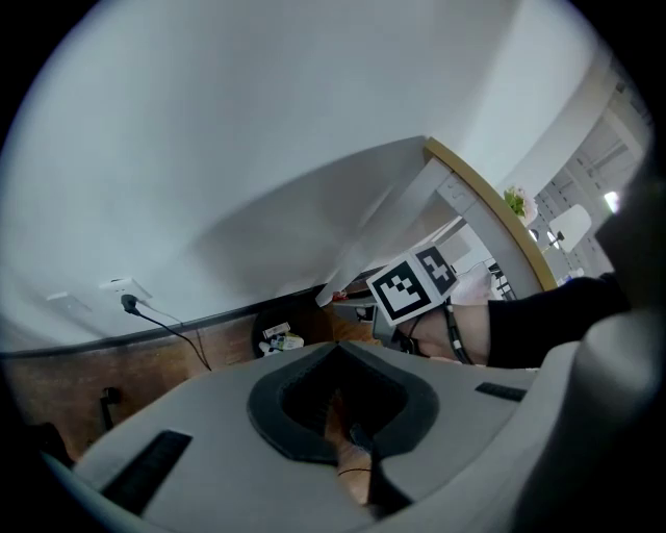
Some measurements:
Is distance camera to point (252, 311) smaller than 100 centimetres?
yes
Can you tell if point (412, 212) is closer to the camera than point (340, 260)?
yes
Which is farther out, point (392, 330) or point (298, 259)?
point (298, 259)
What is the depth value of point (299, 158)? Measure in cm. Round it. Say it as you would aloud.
nineteen centimetres
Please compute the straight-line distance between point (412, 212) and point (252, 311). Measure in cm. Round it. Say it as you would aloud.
sixty-four centimetres
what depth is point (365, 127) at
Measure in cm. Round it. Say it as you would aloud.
eighteen centimetres
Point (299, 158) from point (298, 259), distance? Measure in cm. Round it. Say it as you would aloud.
twenty-seven centimetres
